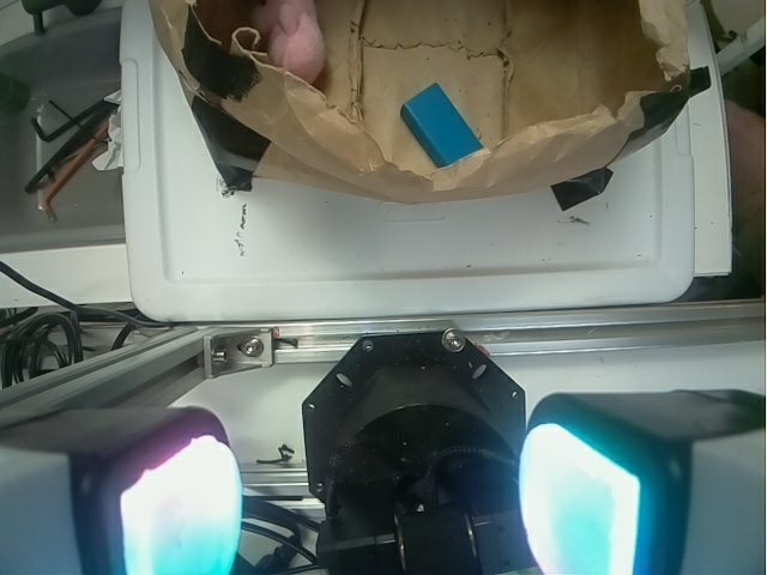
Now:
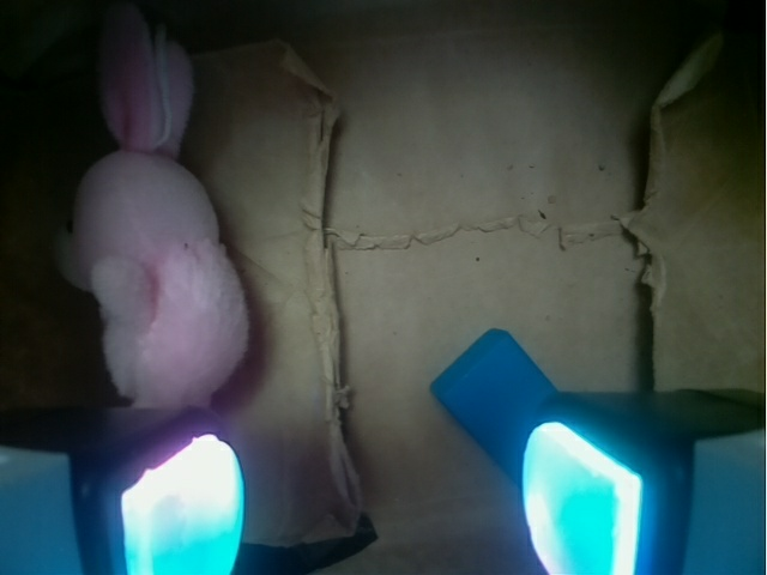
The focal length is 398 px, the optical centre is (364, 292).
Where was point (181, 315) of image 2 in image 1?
[305, 33]
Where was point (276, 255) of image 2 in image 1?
[336, 42]
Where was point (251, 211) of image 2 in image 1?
[327, 22]
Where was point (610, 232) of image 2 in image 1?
[491, 53]
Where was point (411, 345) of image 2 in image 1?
[393, 93]
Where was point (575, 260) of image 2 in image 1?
[474, 64]
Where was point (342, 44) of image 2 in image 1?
out of view
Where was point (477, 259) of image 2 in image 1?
[427, 58]
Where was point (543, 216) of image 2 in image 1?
[459, 42]
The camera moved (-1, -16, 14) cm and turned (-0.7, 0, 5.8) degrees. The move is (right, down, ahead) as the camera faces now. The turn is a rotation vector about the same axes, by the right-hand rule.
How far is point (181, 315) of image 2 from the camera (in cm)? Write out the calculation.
In image 1: (305, 33)
Lens distortion: too large to triangulate
Depth by eye ~ 9.0 cm
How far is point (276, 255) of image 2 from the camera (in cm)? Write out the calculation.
In image 1: (336, 42)
Lens distortion: small
Corrected for the turn = (336, 42) rotated by (0.7, 0, -5.8) degrees = (310, 39)
Disparity in y = 39 - 255 = -216 px
Pixels from centre = 39 - 292 = -253 px
Depth = (focal length * move down - pixels from centre * move ahead) / disparity = (398 * (-16) - (-253) * 14) / (-216) = (-6368 - (-3542)) / (-216) = -2826 / (-216) = 13.1 cm
